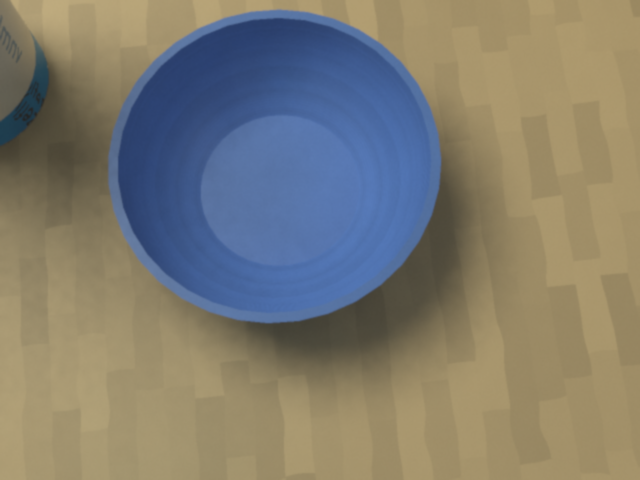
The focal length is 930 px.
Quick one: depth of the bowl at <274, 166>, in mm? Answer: 317mm.
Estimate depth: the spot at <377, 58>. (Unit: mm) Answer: 298mm.
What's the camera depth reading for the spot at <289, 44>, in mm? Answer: 309mm.
